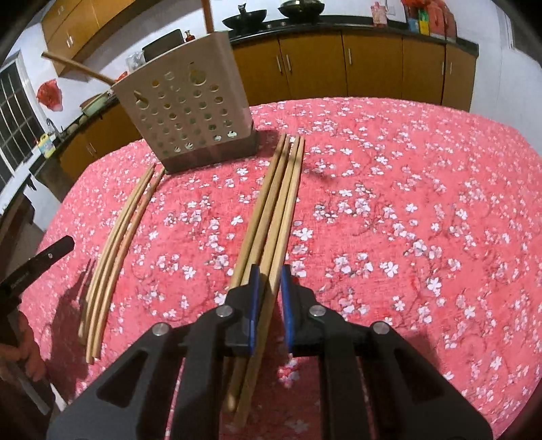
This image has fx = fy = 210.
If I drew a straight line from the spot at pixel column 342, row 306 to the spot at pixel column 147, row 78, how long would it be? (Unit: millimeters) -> I get 250 millimeters.
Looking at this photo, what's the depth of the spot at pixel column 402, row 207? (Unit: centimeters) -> Roughly 14 centimeters.
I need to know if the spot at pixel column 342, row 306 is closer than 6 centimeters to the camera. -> no
